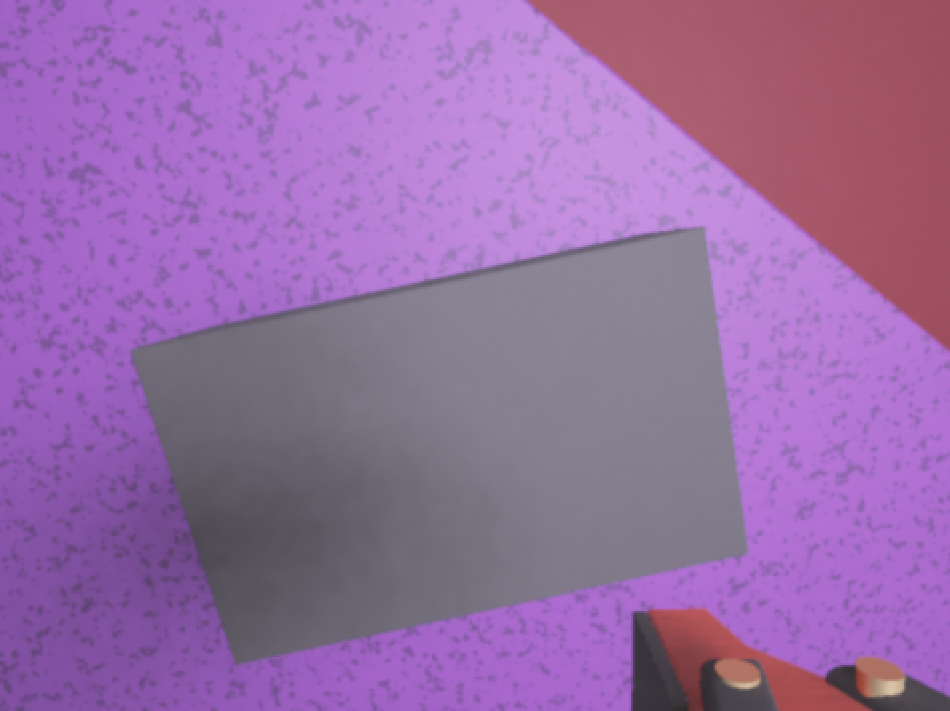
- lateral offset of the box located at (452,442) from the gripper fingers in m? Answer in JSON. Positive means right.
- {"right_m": 0.008}
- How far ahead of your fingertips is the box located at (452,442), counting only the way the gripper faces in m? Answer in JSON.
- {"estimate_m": 0.190}
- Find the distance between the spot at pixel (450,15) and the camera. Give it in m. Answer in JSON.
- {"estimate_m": 0.326}
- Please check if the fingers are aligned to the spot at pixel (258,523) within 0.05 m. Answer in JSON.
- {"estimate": false}
